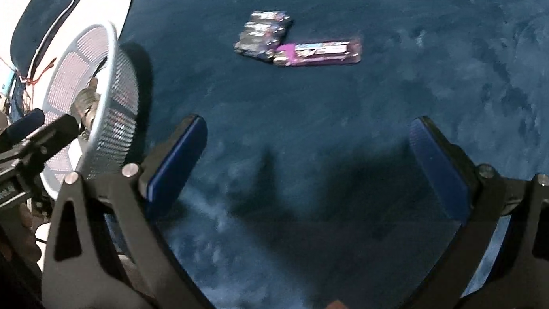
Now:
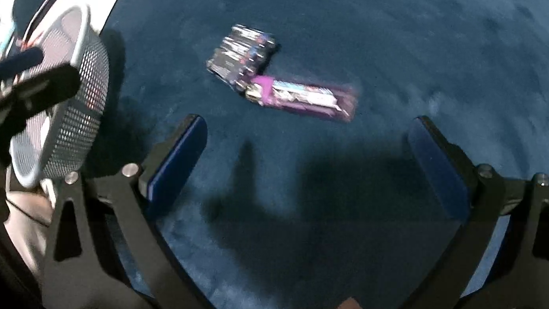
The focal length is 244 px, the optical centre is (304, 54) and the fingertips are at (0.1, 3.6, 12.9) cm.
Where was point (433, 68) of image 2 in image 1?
[415, 14]
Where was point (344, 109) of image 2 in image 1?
[353, 52]
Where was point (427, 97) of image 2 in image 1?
[414, 36]
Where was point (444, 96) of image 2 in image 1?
[427, 32]
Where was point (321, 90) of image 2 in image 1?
[334, 43]
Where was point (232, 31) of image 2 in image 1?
[251, 17]
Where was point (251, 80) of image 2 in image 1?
[276, 49]
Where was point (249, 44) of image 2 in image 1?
[269, 22]
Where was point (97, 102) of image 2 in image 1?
[130, 105]
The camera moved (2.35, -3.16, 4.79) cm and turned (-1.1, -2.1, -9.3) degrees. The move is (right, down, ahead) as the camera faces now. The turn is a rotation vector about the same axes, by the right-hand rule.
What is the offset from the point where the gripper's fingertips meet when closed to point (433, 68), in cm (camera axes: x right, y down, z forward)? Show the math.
Same point in image 1: (415, 14)
Lens distortion: too large to triangulate
Estimated depth ≈ 15.4 cm
Right of the camera ≈ 9.1 cm
Down from the camera ≈ 1.0 cm
Offset = (right, down, depth) − fingertips = (9.1, 1.0, 15.4) − (0.1, 3.6, 12.9) = (9.0, -2.6, 2.5) cm
Would the fingertips close on that exact spot? no
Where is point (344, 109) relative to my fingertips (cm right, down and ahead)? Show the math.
Same point in image 1: (353, 52)
Lens distortion: small
With the camera's turn undone = (353, 52) rotated by (1.1, 2.1, 9.3) degrees = (362, 56)
Disparity in y = 56 − 109 = -53 px
Pixels from centre = 56 − 54 = 2 px
Depth = (focal length × move down − pixels from centre × move ahead) ÷ disparity = (244 × (-3.16) − 2 × 4.79) ÷ (-53) = (-771.04 − 9.58) ÷ (-53) = -780.62 ÷ (-53) = 14.7 cm
Right of the camera = (x − centre x) × depth ÷ focal length = (344 − 304) × 14.7 ÷ 244 = 2.4 cm
Down from the camera = (y − centre y) × depth ÷ focal length = (109 − 54) × 14.7 ÷ 244 = 3.3 cm
Offset = (right, down, depth) − fingertips = (2.4, 3.3, 14.7) − (0.1, 3.6, 12.9) = (2.3, -0.3, 1.8) cm
Would the fingertips close on that exact spot? no
